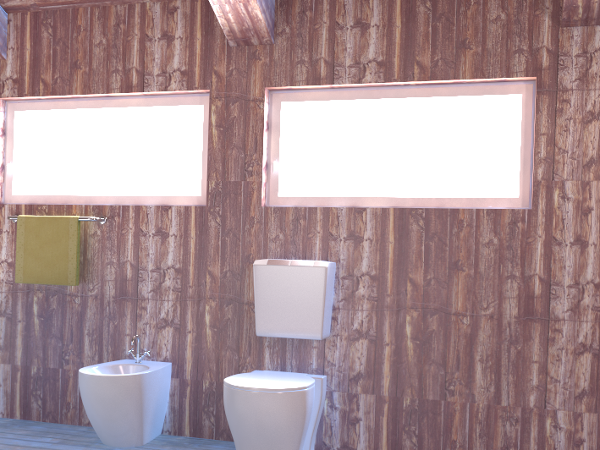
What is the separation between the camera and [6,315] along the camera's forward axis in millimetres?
4039

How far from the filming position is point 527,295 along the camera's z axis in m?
3.32

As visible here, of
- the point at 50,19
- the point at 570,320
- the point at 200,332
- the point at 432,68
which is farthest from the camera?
the point at 50,19

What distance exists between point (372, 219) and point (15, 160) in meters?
2.06

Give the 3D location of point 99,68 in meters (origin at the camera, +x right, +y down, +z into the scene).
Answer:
(-1.05, -0.82, 3.95)

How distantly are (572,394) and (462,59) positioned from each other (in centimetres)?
156

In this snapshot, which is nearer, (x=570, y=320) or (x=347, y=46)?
(x=570, y=320)

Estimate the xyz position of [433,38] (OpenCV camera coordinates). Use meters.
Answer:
(0.61, -0.85, 3.50)

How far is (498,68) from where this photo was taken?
3.41 meters

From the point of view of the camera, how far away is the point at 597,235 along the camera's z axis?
3264 mm

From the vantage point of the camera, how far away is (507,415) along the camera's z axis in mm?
3317

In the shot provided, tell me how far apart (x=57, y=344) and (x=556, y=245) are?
2551mm

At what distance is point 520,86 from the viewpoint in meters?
3.44

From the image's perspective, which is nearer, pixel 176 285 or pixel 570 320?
pixel 570 320

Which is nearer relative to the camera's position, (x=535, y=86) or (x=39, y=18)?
(x=535, y=86)

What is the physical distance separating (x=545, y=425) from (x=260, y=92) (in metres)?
2.03

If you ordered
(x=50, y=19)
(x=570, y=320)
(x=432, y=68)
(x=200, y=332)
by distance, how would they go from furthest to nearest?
(x=50, y=19), (x=200, y=332), (x=432, y=68), (x=570, y=320)

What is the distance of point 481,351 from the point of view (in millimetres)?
3362

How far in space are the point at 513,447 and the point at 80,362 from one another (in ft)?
7.22

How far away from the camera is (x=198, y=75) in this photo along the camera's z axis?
3.80 meters

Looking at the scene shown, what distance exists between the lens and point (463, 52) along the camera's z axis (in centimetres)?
346

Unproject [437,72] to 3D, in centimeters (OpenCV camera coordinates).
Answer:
(62, -69, 348)

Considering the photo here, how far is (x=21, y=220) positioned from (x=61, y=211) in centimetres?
21
